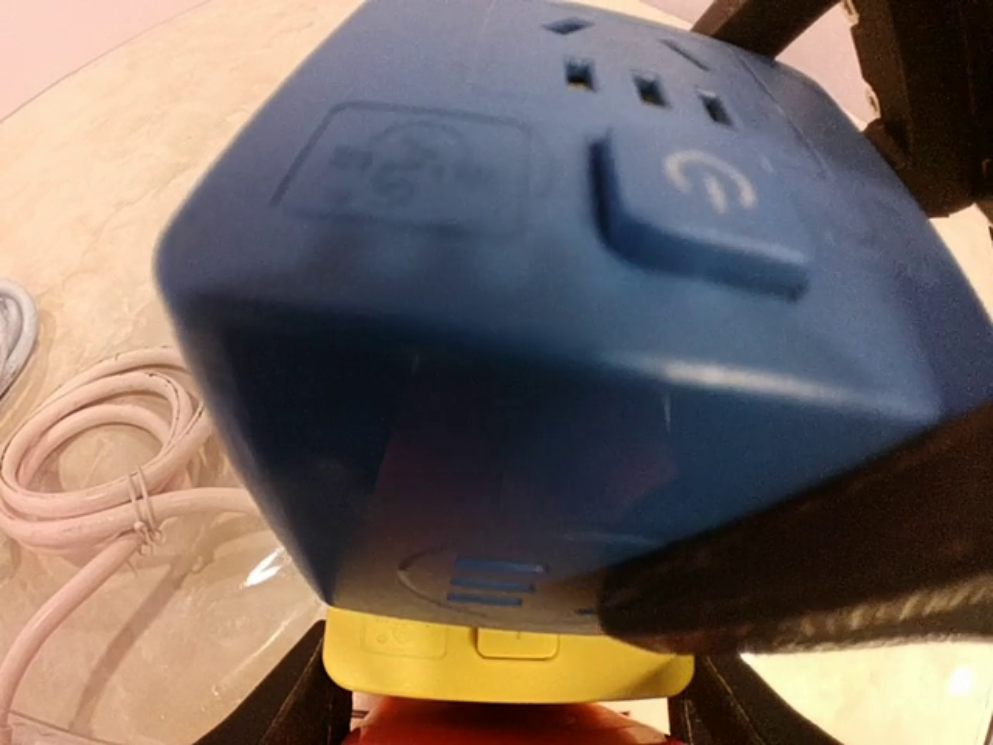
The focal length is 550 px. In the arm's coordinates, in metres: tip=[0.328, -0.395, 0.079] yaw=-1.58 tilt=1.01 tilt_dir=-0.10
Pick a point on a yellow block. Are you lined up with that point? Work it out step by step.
Yellow block: pixel (380, 655)
Where the gripper would land if lowered straight down: (504, 645)
Offset right in the picture ≈ -0.022 m
Offset up in the picture ≈ -0.003 m
Picture right, in the arm's axes = (cos(yaw), sin(yaw)) = (cos(-1.58), sin(-1.58)) = (-0.009, -1.000)
Picture up, in the arm's axes = (-sin(yaw), cos(yaw)) = (1.000, -0.009)
Move = offset right × picture right + offset up × picture up = -0.022 × (-0.009, -1.000) + (-0.003) × (1.000, -0.009) = (-0.003, 0.022) m
New position = tip + move = (0.328, -0.395) + (-0.003, 0.022) = (0.325, -0.373) m
Distance to move = √((-0.003)² + 0.022²) = 0.022 m
Lined up (within 0.02 m)? 0.022 ≥ 0.02, so no
